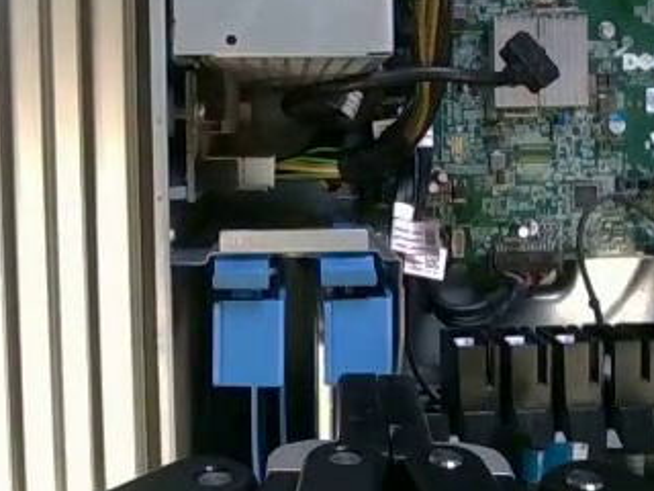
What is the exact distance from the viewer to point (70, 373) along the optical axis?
1.341 feet

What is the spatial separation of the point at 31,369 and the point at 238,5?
0.257m

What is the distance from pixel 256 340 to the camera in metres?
0.247

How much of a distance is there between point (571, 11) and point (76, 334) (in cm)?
28.7

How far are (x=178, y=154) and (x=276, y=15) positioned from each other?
0.056 metres

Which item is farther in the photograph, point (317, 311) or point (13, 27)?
point (13, 27)

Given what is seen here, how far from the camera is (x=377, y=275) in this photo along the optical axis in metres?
0.250

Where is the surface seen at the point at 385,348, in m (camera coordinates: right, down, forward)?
(0.018, 0.031, 0.250)

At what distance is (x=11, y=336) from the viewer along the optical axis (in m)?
0.405

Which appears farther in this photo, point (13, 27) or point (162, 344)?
point (13, 27)

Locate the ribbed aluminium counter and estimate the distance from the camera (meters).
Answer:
[13, 88], 0.388 meters

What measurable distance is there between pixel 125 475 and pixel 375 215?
0.194 m

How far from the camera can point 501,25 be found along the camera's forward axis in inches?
14.32

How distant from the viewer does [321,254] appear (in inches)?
9.68

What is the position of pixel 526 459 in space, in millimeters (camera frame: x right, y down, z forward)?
(77, 82, 318)

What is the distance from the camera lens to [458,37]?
14.73 inches

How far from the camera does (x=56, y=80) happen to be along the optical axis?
38.8cm

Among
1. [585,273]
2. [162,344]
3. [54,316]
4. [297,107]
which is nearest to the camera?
[162,344]
